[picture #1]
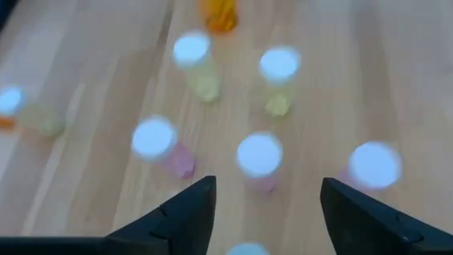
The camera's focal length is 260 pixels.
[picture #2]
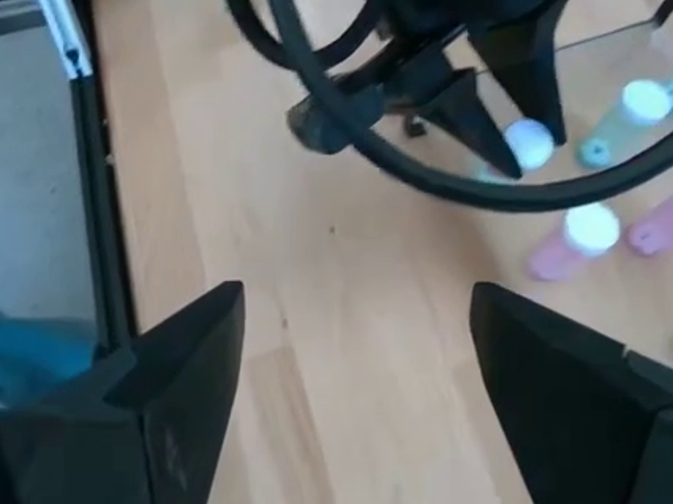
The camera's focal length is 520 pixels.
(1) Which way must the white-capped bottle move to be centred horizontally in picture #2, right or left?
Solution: left
